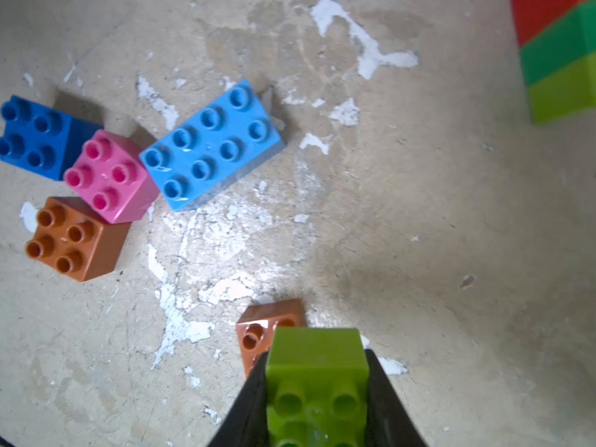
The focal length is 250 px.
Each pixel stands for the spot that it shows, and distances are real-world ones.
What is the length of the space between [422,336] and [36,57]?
0.865 feet

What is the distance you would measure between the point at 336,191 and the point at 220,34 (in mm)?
101

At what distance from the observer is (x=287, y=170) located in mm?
141

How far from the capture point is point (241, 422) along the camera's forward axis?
0.210ft

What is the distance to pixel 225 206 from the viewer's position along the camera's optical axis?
0.147 m

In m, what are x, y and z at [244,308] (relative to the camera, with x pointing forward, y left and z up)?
(0.151, 0.031, -0.047)

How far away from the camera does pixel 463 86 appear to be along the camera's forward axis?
0.128m

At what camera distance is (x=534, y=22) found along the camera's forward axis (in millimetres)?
112

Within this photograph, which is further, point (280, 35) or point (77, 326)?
point (77, 326)

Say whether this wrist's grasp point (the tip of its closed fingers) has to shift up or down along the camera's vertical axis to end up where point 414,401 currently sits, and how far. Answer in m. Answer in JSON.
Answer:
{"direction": "down", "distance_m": 0.048}

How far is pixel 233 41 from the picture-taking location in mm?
138

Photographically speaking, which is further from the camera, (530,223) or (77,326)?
(77,326)

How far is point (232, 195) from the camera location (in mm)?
146

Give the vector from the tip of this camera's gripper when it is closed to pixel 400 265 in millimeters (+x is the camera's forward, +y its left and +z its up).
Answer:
(45, -52, 28)

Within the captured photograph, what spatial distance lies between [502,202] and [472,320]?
2.53 inches

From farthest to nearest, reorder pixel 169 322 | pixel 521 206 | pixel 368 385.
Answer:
pixel 169 322
pixel 521 206
pixel 368 385

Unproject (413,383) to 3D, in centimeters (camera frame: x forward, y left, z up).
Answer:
(14.5, -6.8, -8.8)

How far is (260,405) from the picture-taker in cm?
7.3

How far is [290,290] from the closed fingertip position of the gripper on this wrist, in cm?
5.5

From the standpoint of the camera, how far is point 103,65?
14.6 cm

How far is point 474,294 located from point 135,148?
0.668 feet

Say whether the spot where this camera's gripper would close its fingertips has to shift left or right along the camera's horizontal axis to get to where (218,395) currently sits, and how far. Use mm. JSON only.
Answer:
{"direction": "left", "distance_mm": 54}

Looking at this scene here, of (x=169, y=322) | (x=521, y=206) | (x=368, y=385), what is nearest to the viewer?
(x=368, y=385)

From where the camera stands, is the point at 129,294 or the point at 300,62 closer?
the point at 300,62

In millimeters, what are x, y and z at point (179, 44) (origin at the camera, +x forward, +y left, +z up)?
(141, 64, 91)

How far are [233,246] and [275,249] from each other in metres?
0.024

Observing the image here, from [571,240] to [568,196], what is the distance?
0.076ft
